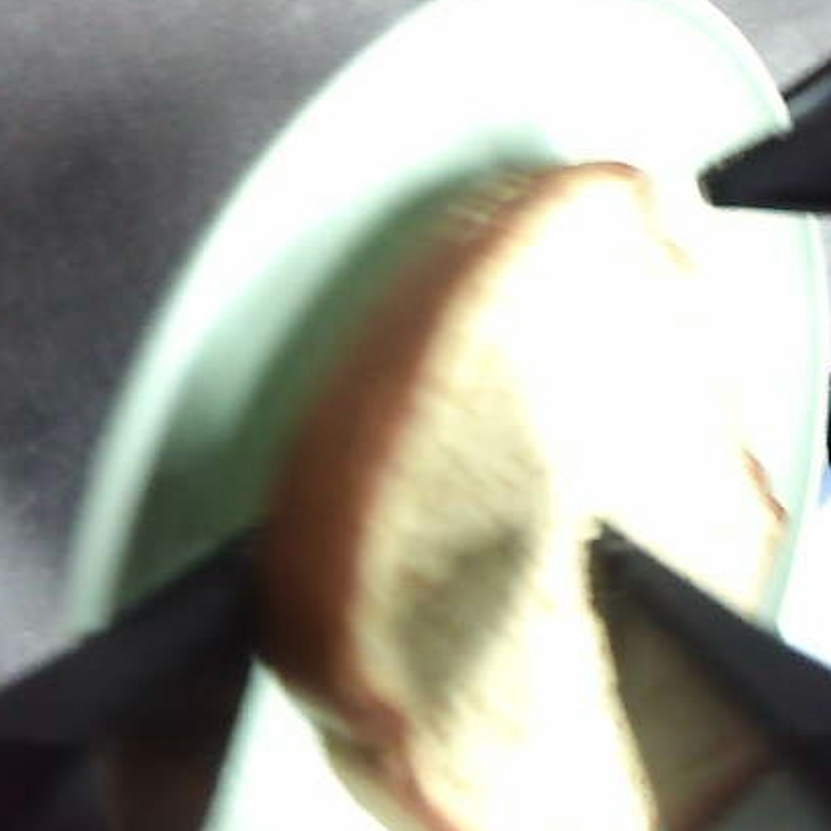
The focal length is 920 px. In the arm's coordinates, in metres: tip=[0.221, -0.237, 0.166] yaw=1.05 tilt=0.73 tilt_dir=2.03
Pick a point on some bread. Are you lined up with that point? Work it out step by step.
Bread: pixel (579, 341)
Spot straight below the gripper: (429, 548)
Offset right in the picture: about 0.015 m
Offset up in the picture: about 0.028 m
Picture right, in the arm's axes = (cos(yaw), sin(yaw)) = (cos(1.05), sin(1.05)) = (0.498, 0.867)
Picture up, in the arm's axes = (-sin(yaw), cos(yaw)) = (-0.867, 0.498)
Move = offset right * picture right + offset up * picture up = 0.015 * (0.498, 0.867) + 0.028 * (-0.867, 0.498) = (-0.017, 0.027) m
Target = tip + move = (0.221, -0.237) + (-0.017, 0.027) = (0.204, -0.210) m
Length of the move = sqrt((-0.017)^2 + 0.027^2) = 0.032 m
Lined up (within 0.02 m)? 0.032 >= 0.02, so no
